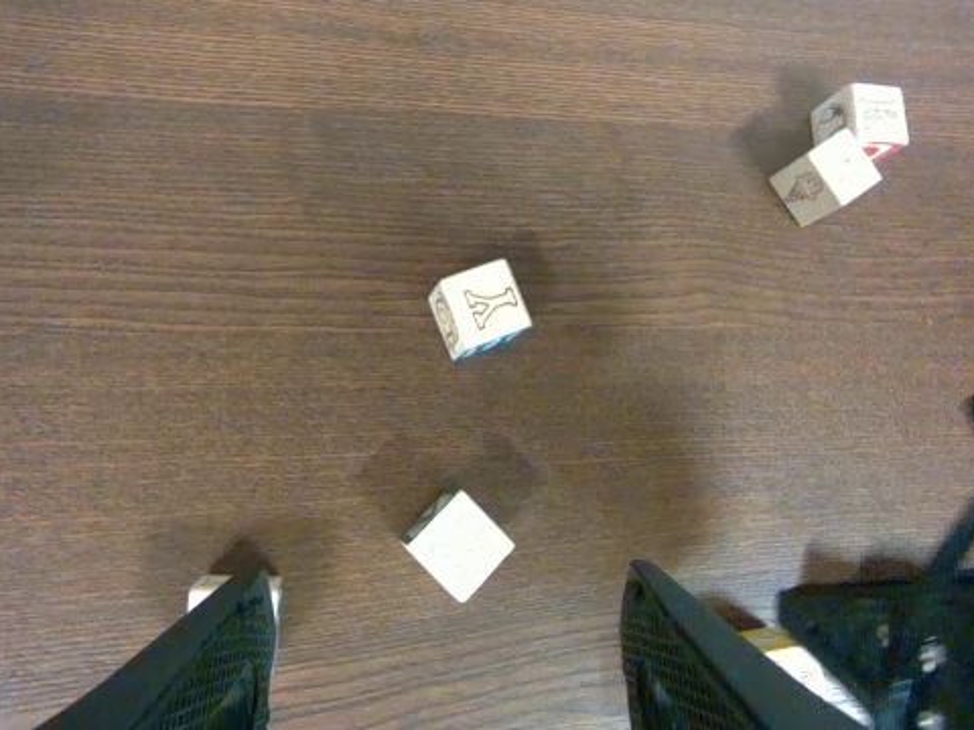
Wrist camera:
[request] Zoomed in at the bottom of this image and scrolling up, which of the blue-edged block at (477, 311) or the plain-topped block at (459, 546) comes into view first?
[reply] the plain-topped block
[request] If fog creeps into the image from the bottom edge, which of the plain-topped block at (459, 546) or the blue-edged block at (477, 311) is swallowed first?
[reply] the plain-topped block
